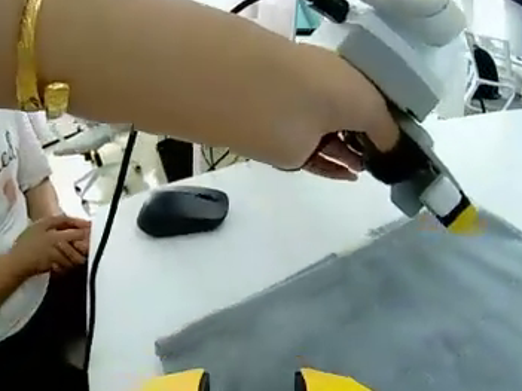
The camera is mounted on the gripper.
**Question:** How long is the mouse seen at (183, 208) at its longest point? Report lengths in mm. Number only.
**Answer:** 94

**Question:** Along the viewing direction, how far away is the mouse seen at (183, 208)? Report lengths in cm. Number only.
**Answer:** 31.4

